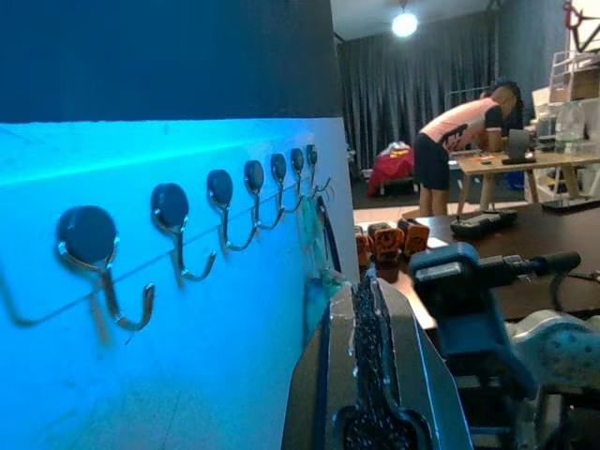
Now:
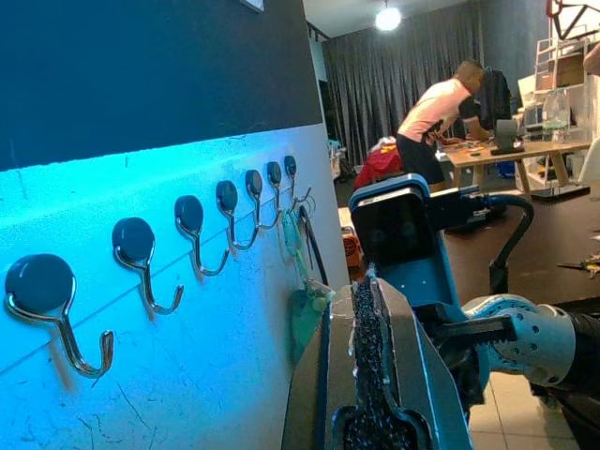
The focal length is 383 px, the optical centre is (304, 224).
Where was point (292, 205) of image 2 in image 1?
[312, 193]
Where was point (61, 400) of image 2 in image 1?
[98, 353]
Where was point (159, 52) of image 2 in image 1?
[199, 27]
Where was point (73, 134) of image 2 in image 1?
[120, 96]
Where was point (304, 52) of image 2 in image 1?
[328, 46]
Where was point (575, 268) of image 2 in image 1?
[584, 278]
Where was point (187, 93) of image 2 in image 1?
[222, 70]
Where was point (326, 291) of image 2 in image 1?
[341, 280]
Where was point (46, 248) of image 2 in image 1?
[94, 201]
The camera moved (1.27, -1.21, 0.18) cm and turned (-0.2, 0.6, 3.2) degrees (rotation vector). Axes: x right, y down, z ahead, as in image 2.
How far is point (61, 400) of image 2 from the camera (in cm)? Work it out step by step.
Match in image 1: (98, 353)
Lens distortion: small
Without the rotation = (98, 353) rotated by (0.2, -0.6, -3.2) degrees = (101, 364)
Disparity in x = 101 - 61 = 40 px
Pixels from centre = 101 - 304 = -203 px
Depth = (focal length × move right - pixels from centre × move ahead) / disparity = (383 × 1.27 - (-203) × 0.18) / 40 = (486.41 - (-36.54)) / 40 = 522.95 / 40 = 13.1 cm
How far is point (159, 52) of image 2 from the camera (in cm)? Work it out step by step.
Match in image 1: (199, 27)
Lens distortion: small
Without the rotation = (199, 27) rotated by (0.2, -0.6, -3.2) degrees = (184, 31)
Disparity in x = 184 - 159 = 25 px
Pixels from centre = 184 - 304 = -120 px
Depth = (focal length × move right - pixels from centre × move ahead) / disparity = (383 × 1.27 - (-120) × 0.18) / 25 = (486.41 - (-21.6)) / 25 = 508.01 / 25 = 20.3 cm
